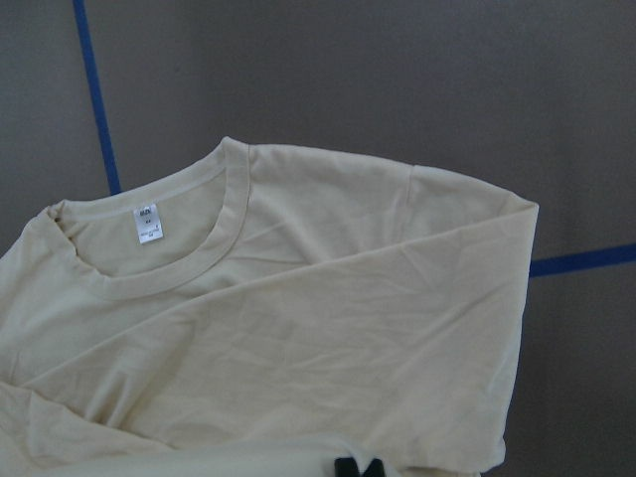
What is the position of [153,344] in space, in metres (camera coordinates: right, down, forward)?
(-0.126, 0.082, 0.350)

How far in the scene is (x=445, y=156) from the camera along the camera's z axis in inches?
11.41

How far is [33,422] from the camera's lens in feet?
1.27

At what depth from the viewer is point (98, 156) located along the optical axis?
1.195 feet

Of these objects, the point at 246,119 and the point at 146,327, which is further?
the point at 146,327

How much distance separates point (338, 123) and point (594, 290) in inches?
7.39

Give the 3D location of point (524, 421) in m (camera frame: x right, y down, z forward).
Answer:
(0.126, 0.114, 0.282)

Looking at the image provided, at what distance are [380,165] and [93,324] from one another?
0.846ft

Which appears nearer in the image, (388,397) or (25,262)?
(388,397)

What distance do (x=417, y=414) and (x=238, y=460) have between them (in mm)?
145

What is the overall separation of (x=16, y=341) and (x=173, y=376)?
15.4 centimetres

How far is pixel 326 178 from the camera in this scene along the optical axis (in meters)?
0.31

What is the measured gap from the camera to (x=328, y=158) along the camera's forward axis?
1.003 ft

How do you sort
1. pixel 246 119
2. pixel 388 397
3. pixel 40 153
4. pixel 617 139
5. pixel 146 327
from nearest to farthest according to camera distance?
pixel 617 139
pixel 388 397
pixel 246 119
pixel 146 327
pixel 40 153

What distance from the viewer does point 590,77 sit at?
0.868 ft

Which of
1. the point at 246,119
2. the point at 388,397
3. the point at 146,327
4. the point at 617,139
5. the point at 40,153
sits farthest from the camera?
the point at 40,153

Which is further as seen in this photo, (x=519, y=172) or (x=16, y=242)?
(x=16, y=242)

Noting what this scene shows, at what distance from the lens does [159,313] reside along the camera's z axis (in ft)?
1.14

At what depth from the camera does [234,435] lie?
1.094ft

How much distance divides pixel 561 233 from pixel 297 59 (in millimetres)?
203

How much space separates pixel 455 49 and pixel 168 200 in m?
0.23

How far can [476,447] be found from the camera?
28.7 centimetres

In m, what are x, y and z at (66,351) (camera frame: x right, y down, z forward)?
(-0.206, 0.093, 0.374)
